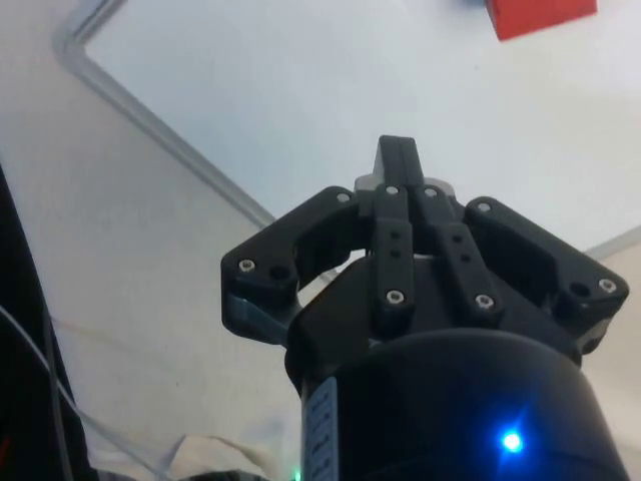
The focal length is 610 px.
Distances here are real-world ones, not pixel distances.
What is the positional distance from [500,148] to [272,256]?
321 millimetres

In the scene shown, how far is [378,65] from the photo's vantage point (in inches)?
15.35

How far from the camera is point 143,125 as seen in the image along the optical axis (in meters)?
0.418

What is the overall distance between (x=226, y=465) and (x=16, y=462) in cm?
45.9

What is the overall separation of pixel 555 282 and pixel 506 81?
279 mm

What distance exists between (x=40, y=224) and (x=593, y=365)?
1.768 feet

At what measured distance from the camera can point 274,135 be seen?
1.395 ft

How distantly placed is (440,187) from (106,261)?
1.279 feet

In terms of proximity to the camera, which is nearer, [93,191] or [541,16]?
[541,16]

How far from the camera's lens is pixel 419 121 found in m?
0.420

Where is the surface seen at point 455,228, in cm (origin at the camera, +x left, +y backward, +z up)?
(-3.4, -15.8, 0.6)

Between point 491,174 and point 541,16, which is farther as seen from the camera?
point 491,174

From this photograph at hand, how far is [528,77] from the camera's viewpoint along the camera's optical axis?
15.69 inches

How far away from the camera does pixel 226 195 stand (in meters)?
0.460

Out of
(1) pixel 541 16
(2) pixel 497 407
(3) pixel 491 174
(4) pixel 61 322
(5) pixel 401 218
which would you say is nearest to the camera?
(2) pixel 497 407

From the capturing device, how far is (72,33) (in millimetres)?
374

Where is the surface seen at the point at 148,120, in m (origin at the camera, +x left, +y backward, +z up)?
(0.118, -0.416, 0.089)

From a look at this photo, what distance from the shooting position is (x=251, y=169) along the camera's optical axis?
44.5 cm

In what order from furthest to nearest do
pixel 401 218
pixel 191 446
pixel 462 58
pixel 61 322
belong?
pixel 191 446 > pixel 61 322 > pixel 462 58 > pixel 401 218

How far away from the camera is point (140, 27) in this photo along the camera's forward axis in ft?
1.218

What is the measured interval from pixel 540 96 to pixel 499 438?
35.6 cm

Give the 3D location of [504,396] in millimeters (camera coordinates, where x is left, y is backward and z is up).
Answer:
(-31, -106, -25)
